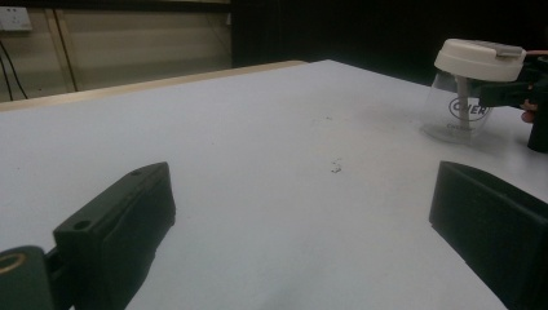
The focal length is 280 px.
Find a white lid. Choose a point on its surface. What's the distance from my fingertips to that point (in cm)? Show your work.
Where the fingertips would meet: at (298, 173), depth ≈ 11.4 cm
White lid: at (476, 60), depth ≈ 30.6 cm
Forward = object depth - fingertip depth = 30.6 - 11.4 = 19.2 cm
Right of the fingertips ≈ 21.3 cm
Down from the fingertips ≈ -11.2 cm
Straight-line distance = sqrt(forward^2 + right^2 + down^2) = sqrt(19.2^2 + 21.3^2 + (-11.2)^2) = 30.8 cm
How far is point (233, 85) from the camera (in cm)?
47.4
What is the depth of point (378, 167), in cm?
28.9
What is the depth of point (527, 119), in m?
0.35
